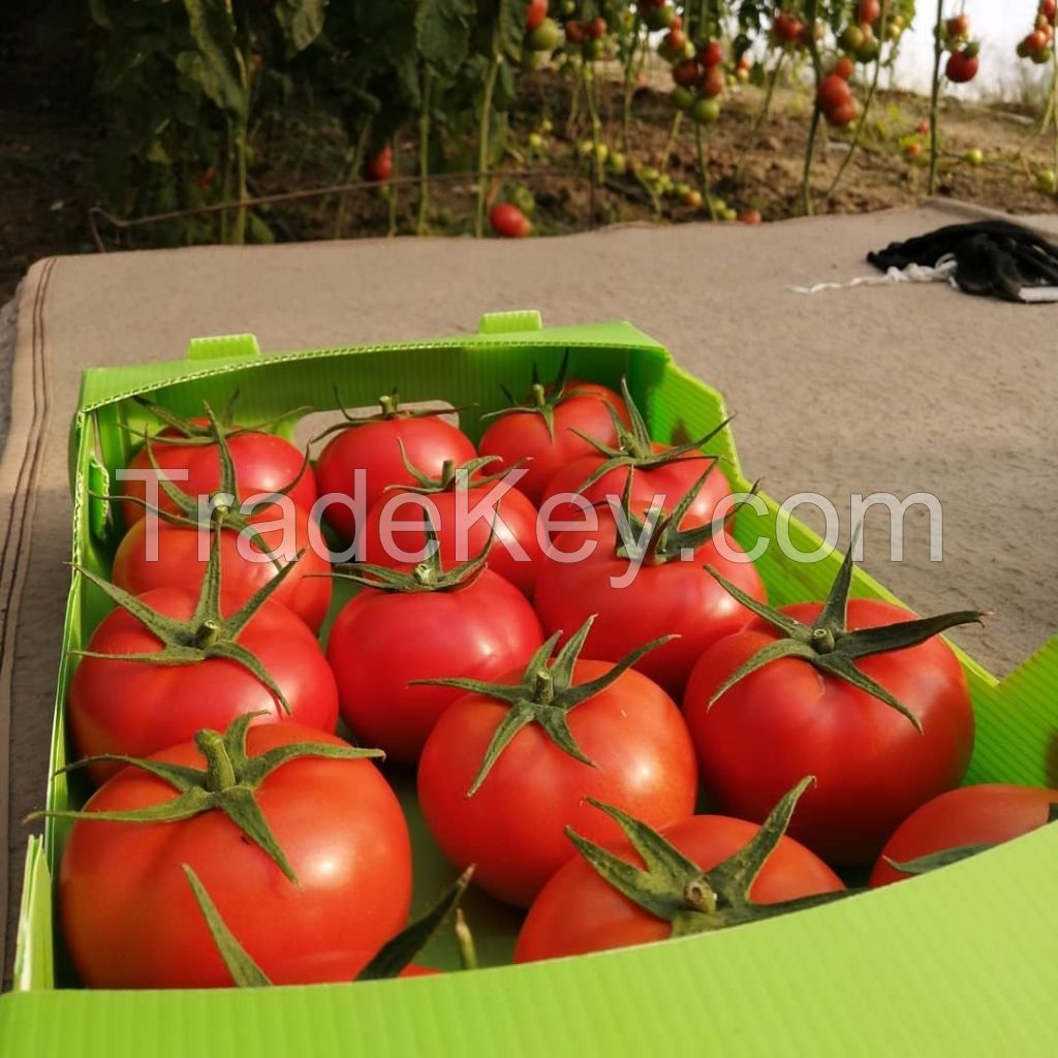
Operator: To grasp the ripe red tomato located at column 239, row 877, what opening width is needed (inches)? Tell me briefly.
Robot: Maybe 3.0 inches.
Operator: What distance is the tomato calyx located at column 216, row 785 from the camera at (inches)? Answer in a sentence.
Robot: The camera is 15.6 inches from the tomato calyx located at column 216, row 785.
